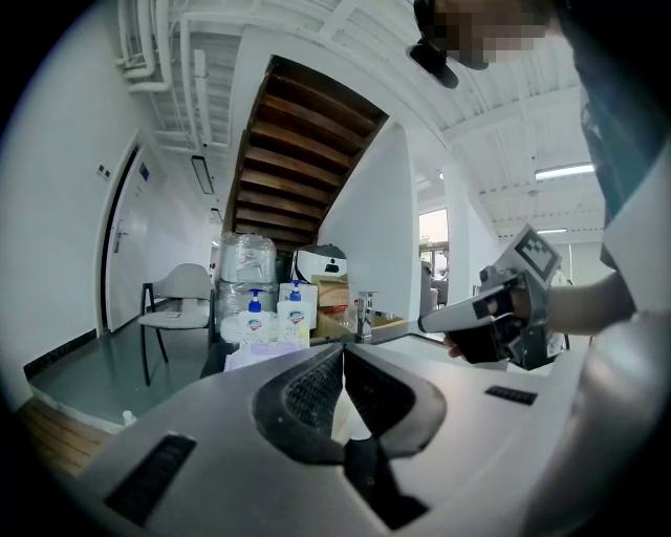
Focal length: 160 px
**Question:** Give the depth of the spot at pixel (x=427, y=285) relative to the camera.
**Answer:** about 171 centimetres

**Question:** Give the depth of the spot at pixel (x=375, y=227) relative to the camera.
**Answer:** about 152 centimetres

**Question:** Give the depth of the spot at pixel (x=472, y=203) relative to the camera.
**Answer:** about 243 centimetres

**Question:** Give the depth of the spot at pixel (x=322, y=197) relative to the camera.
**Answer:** about 201 centimetres

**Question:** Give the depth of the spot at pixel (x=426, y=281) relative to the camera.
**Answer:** about 170 centimetres

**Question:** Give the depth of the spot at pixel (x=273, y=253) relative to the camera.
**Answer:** about 143 centimetres

